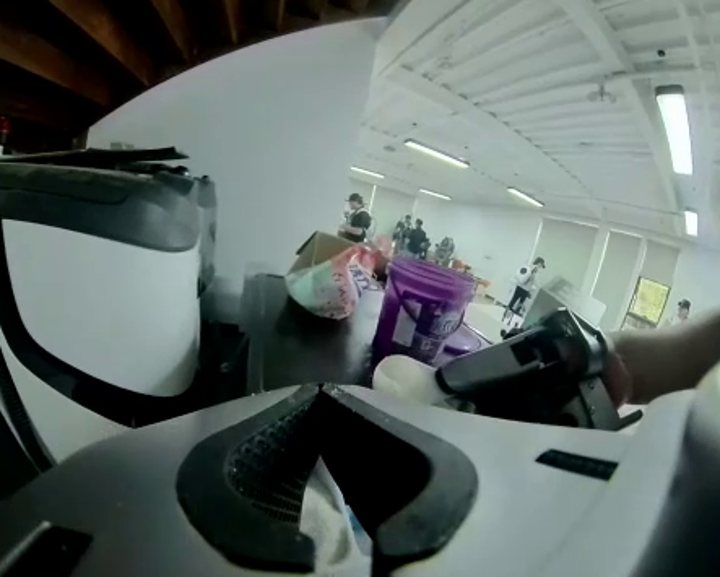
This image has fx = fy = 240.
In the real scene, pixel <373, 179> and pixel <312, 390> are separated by 206 inches, point to point.
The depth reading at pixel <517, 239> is 191 inches.
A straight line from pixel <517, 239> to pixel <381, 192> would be 121 inches long.
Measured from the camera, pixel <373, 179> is 189 inches away.
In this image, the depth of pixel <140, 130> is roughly 35 inches.
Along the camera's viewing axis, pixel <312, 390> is 4 inches out.
